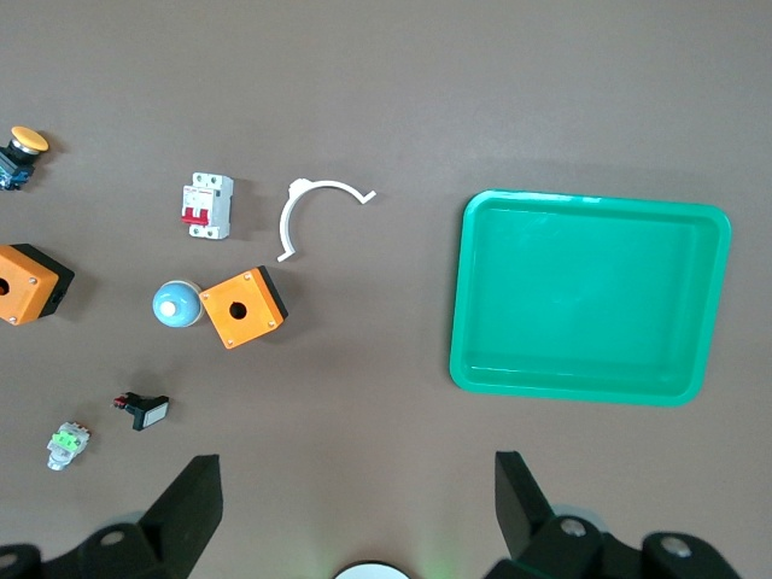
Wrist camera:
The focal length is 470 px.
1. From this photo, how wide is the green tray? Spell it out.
thirty-three centimetres
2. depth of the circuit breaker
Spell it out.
fifty-five centimetres
